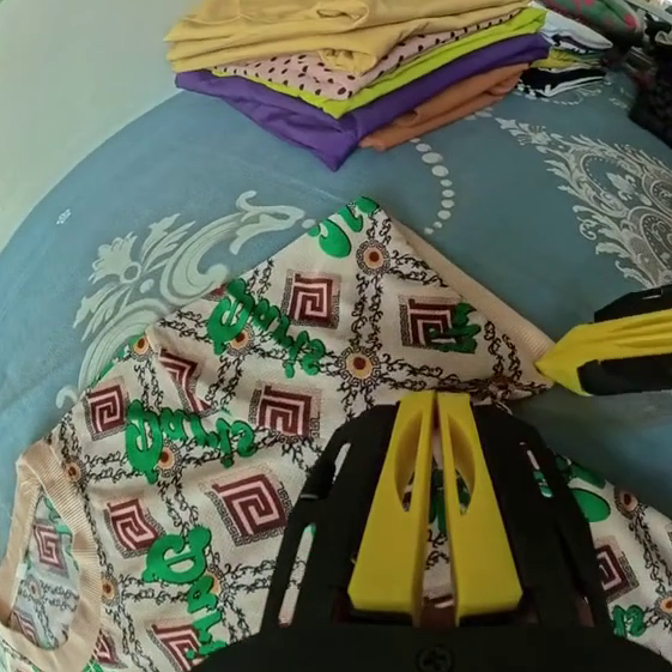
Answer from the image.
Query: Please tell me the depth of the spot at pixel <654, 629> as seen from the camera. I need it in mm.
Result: The camera is 84 mm from the spot at pixel <654, 629>.
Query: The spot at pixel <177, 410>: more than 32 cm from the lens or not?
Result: no
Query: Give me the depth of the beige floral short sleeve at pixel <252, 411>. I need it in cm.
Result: Maybe 19.8 cm.
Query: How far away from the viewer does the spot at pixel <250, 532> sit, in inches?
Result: 6.6 in or so.
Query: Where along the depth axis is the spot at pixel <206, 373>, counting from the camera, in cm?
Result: That's 21.6 cm.
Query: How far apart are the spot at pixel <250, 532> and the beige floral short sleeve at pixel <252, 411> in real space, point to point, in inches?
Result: It's about 2.7 in.
